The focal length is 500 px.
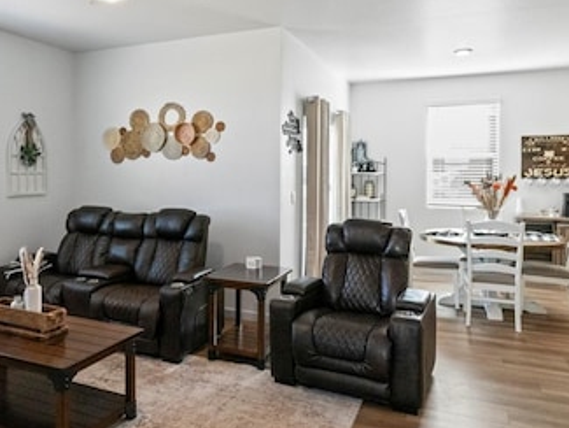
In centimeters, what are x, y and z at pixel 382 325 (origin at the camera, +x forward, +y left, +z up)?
(331, -58, -68)

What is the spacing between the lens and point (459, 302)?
5.52m

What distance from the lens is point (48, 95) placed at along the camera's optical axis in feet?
16.3

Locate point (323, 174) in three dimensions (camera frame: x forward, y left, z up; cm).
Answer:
(549, -38, 44)

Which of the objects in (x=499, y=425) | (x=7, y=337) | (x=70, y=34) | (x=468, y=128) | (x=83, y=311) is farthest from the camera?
(x=468, y=128)

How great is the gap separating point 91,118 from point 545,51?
4979 mm

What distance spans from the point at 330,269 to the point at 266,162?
138 centimetres

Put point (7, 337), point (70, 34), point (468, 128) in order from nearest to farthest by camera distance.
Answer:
point (7, 337)
point (70, 34)
point (468, 128)

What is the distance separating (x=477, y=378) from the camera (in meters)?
3.73

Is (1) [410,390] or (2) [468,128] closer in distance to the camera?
(1) [410,390]

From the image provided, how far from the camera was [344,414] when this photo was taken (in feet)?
10.1

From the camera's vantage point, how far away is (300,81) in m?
5.26

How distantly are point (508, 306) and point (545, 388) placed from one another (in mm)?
2045

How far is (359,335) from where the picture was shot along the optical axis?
3.21 metres

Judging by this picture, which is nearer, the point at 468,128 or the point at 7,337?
the point at 7,337

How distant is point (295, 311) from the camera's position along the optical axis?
11.2 feet

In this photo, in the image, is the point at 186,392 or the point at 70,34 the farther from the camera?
the point at 70,34

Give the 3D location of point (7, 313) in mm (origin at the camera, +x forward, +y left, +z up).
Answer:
(2667, 1566, -559)

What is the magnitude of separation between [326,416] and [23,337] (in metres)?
1.77

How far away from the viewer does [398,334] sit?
3110mm

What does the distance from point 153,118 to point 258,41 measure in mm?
1339

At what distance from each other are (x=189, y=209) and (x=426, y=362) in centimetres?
257

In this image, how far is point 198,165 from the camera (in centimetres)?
492
